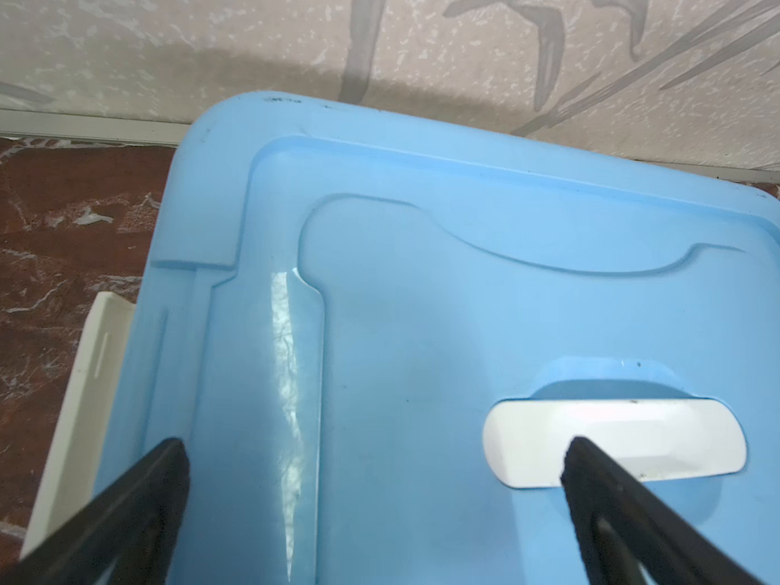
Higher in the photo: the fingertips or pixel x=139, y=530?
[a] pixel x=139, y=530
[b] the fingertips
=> b
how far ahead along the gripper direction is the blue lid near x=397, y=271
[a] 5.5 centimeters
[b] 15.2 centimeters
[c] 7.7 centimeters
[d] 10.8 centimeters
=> a
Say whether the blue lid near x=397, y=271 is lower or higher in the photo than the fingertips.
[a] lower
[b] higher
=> b
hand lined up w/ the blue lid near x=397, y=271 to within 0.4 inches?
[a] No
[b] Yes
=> a
